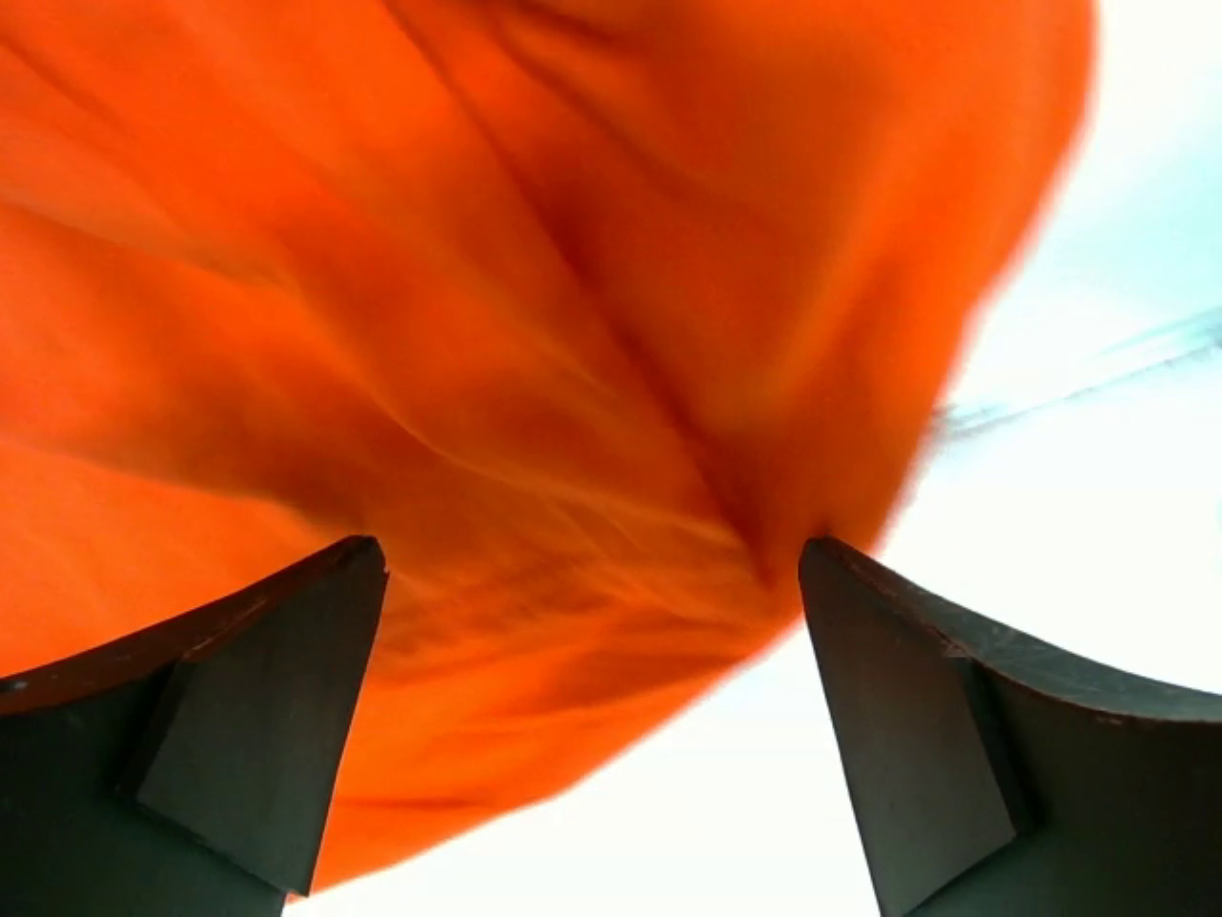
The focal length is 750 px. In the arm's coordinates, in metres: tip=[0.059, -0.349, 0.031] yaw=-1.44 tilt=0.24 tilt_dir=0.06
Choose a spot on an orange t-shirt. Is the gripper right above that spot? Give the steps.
Orange t-shirt: pixel (575, 300)
Going straight down, the gripper lands at: (587, 515)
Gap right in the image ≈ 0.000 m
Gap up in the image ≈ 0.051 m
Image right, in the arm's axes = (cos(yaw), sin(yaw)) = (cos(-1.44), sin(-1.44)) = (0.130, -0.991)
Image up, in the arm's axes = (-sin(yaw), cos(yaw)) = (0.991, 0.130)
Move = gap right × image right + gap up × image up = 0.000 × (0.130, -0.991) + 0.051 × (0.991, 0.130) = (0.051, 0.007) m
New position = tip + move = (0.059, -0.349) + (0.051, 0.007) = (0.110, -0.342) m
Distance to move = √(0.051² + 0.007²) = 0.051 m
Lined up (within 0.02 m)? 0.051 ≥ 0.02, so no
